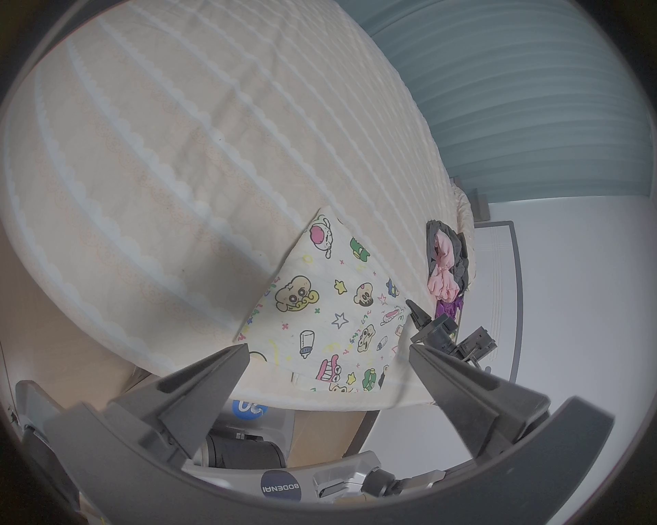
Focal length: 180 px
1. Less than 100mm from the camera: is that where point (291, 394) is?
No.
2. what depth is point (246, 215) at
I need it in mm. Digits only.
192
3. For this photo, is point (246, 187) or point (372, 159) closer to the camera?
point (246, 187)
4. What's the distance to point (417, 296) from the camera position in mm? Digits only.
519
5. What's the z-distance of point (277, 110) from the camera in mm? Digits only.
214
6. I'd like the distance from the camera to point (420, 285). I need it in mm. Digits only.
536
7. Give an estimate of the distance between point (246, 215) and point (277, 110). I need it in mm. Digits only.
180
